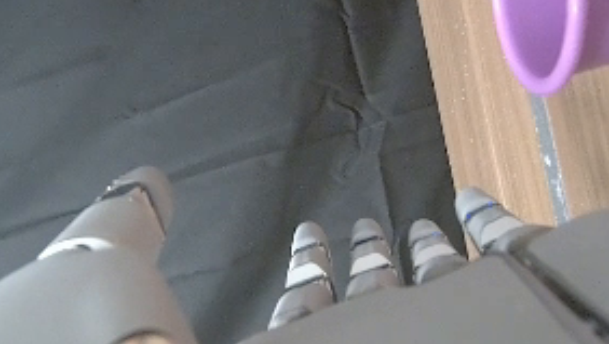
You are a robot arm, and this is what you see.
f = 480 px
[request] From the camera, how far is the point at (87, 167)? Report lengths in metres. Tell me briefly.
[reply] 0.591 m.
[request] Which object lies further away from the lens, the point at (227, 152) or the point at (486, 78)? Answer in a sentence.
[reply] The point at (227, 152) is further away.
[request] Depth to the point at (245, 241), please. Report lengths in metres. Answer in a sentence.
[reply] The point at (245, 241) sits about 0.551 m away.
